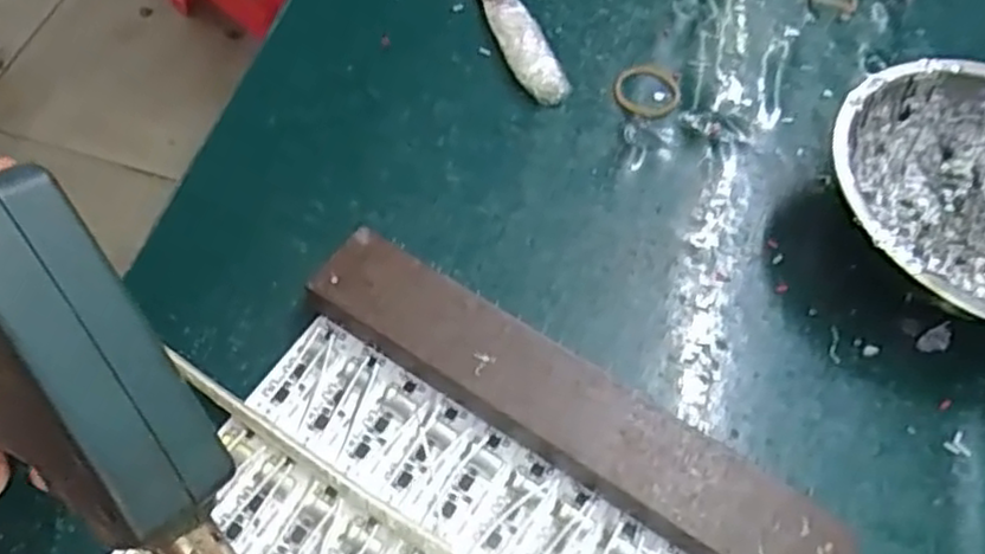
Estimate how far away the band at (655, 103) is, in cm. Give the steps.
Edge pixels: (612, 92), (681, 92)
Physical span ≈ 3.1 cm
Apparent span = 681 - 612 = 69 px
Focal length ≈ 800 px
Depth = focal length × physical span / apparent span = 800 × 3.1 / 69 = 35.9 cm
